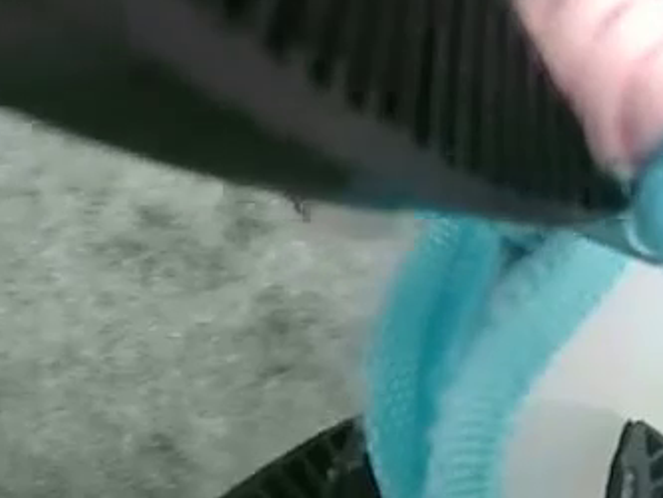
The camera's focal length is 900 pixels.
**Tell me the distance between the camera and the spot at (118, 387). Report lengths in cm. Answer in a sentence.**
Its depth is about 21.8 cm.

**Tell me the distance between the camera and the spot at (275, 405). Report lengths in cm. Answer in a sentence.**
Its depth is about 22.6 cm.

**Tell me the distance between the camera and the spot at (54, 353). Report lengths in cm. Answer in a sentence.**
Its depth is about 21.8 cm.

